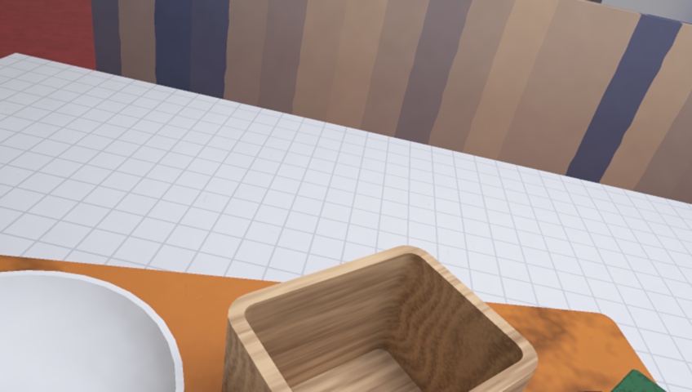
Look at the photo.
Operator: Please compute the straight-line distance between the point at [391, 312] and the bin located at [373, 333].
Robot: 1.5 centimetres
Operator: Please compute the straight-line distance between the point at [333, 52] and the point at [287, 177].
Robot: 29.4 centimetres
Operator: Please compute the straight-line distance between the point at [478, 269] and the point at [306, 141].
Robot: 20.7 centimetres
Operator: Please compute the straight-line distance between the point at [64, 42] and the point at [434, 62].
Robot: 213.3 centimetres
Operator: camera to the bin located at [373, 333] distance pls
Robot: 26.3 centimetres
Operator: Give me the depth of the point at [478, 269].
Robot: 35.9 centimetres
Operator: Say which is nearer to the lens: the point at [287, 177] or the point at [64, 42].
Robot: The point at [287, 177]
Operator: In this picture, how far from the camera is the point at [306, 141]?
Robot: 47.9 centimetres
